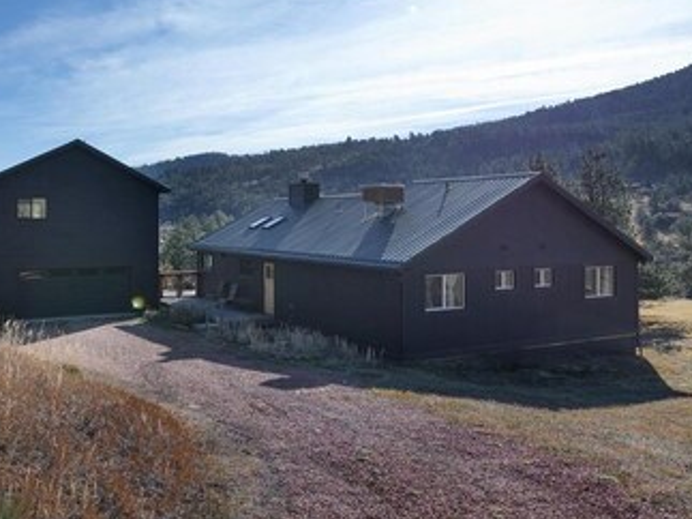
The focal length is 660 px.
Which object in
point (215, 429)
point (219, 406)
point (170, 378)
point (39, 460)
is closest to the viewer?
point (39, 460)

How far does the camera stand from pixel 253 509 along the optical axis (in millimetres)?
5544

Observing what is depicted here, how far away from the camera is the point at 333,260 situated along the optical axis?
19.3 meters

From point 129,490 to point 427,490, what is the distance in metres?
2.58

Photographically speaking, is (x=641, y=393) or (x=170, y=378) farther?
(x=641, y=393)

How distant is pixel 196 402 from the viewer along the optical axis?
10043 millimetres

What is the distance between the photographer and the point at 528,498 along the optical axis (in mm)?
6027

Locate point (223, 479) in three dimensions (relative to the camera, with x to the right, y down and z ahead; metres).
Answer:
(-1.17, 2.05, 6.21)

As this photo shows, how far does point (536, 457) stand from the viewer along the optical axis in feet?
24.7

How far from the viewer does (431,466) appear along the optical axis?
688 cm

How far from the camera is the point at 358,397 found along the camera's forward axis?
1122 centimetres

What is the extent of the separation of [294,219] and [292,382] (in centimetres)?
1239

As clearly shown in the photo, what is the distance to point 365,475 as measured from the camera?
651 centimetres

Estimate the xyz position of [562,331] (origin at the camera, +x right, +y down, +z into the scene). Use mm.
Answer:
(6204, 2062, 21002)

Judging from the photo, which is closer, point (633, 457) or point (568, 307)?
point (633, 457)

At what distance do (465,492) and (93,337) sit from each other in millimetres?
14652

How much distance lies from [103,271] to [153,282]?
2.00 m

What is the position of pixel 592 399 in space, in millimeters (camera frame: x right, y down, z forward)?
(5136, 2966, 15466)

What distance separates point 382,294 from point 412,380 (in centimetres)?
369

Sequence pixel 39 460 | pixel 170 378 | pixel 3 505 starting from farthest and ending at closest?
pixel 170 378
pixel 39 460
pixel 3 505

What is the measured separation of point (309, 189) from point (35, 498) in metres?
21.6

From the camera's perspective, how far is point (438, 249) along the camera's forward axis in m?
17.9

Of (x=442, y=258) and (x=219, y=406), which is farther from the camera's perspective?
(x=442, y=258)
